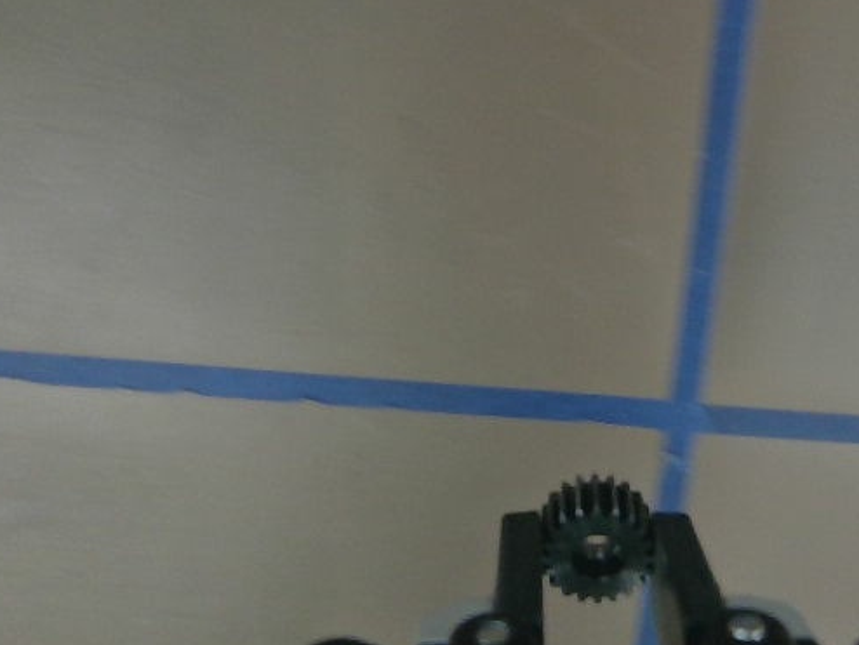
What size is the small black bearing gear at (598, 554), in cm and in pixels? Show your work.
True size ~ 2.2 cm
Opposite edges: (594, 477), (601, 600)
Size in the image = sqrt((601 - 594)**2 + (600 - 477)**2) = 123 px
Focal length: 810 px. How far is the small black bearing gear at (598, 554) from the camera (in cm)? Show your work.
Distance = focal length * true size / size in the image = 810 * 2.2 / 123 = 14.5 cm
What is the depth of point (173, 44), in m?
0.22
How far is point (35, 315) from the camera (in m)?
0.24
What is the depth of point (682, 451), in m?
0.26
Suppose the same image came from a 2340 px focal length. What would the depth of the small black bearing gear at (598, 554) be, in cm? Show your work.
Distance = focal length * true size / size in the image = 2340 * 2.2 / 123 = 41.9 cm
